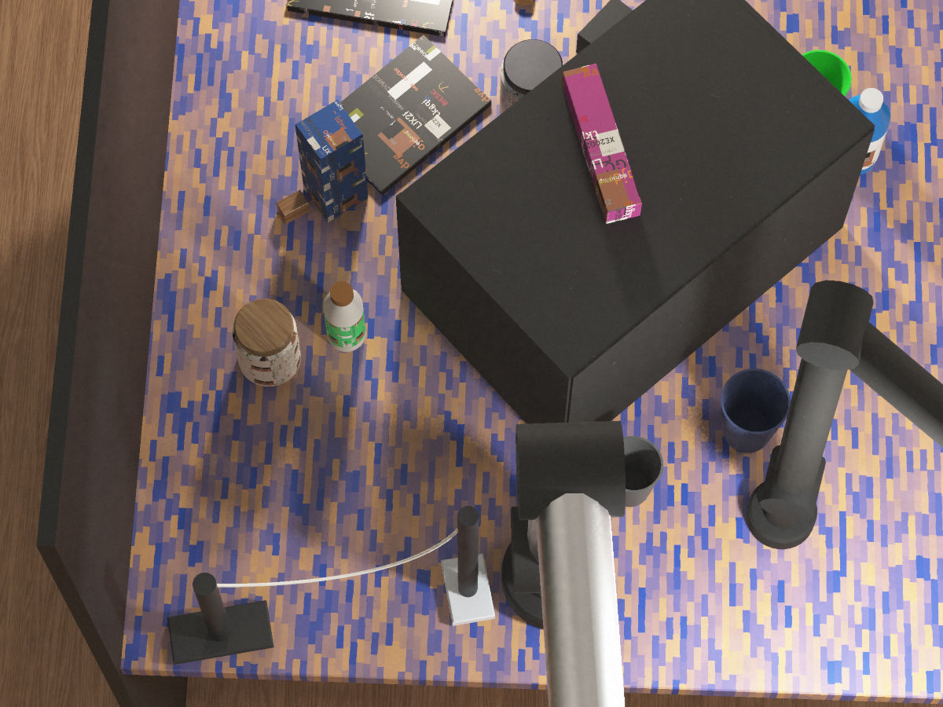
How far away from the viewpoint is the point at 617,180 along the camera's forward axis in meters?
3.158

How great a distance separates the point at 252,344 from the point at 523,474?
0.593 metres

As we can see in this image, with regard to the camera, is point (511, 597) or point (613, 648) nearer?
point (613, 648)

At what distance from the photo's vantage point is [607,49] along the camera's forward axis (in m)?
3.265

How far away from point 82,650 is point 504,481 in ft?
3.182

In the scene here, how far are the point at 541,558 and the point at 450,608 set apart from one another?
0.450 metres

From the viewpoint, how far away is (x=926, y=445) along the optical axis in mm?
3387

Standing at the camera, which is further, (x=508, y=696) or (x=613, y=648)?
(x=508, y=696)

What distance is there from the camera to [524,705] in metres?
3.993

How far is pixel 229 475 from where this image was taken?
3.370 meters

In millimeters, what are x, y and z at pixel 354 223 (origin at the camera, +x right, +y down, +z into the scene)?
(-159, -176, 3502)

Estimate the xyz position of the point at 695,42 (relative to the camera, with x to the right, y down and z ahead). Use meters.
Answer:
(0.284, -0.393, 3.269)

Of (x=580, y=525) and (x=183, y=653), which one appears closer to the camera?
(x=580, y=525)

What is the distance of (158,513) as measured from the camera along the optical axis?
3.351m

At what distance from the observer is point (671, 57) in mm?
3261

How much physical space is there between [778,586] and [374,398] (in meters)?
0.581

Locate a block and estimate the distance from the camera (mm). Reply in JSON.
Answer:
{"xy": [292, 206], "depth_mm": 3479}

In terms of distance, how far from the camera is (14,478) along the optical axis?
4.127 meters
